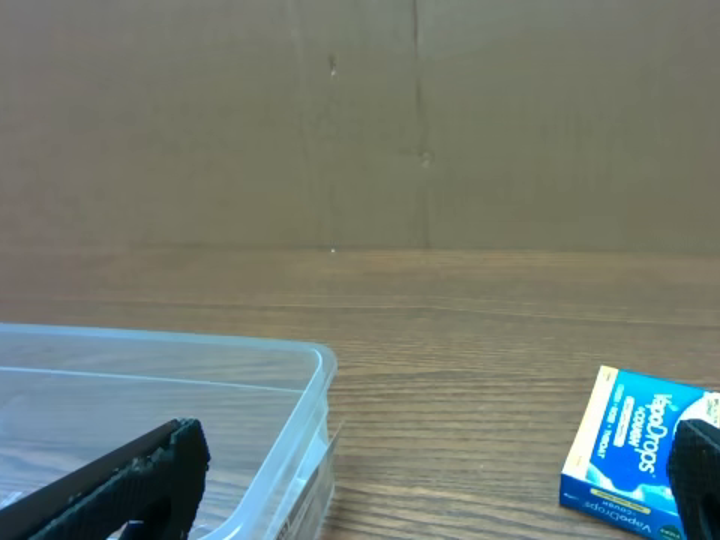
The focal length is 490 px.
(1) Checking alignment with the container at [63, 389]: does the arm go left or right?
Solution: left
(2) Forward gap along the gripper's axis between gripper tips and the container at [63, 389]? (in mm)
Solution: 192
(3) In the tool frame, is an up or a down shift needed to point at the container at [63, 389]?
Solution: down
